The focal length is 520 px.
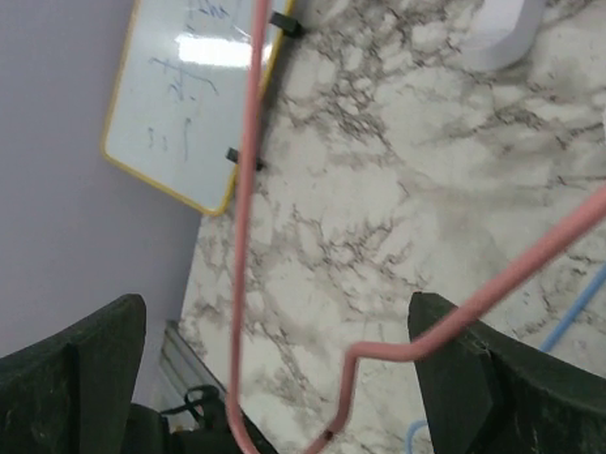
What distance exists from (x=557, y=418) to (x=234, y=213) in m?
0.570

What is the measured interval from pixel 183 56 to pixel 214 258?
24.6 cm

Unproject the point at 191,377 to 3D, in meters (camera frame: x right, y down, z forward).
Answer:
(-0.145, 0.195, 0.659)

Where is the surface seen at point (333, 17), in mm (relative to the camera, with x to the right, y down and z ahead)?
(29, -201, 496)

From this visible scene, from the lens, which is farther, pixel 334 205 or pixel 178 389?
pixel 178 389

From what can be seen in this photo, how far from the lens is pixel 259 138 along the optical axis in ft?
1.946

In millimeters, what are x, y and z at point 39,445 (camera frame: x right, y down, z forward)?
(-46, 38, 87)

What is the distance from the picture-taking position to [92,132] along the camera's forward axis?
663 millimetres

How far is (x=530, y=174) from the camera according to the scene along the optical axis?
287 millimetres

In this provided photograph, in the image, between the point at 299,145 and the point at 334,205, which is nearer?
the point at 334,205

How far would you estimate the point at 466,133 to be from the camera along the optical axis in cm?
33.1

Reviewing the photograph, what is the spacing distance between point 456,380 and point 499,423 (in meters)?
0.022

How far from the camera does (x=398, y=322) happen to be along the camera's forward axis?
0.355 m

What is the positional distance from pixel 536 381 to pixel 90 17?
2.273ft

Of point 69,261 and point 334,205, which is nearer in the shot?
point 334,205

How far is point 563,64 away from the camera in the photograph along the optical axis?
0.919 feet

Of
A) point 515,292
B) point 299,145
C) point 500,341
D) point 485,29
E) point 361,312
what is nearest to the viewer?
point 500,341

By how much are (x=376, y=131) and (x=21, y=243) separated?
1.607 ft

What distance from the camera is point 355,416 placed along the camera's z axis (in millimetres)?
378

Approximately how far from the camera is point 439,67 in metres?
0.362

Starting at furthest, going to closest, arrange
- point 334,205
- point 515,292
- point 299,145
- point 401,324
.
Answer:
1. point 299,145
2. point 334,205
3. point 401,324
4. point 515,292

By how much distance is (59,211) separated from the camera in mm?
662

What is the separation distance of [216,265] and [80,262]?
194 millimetres
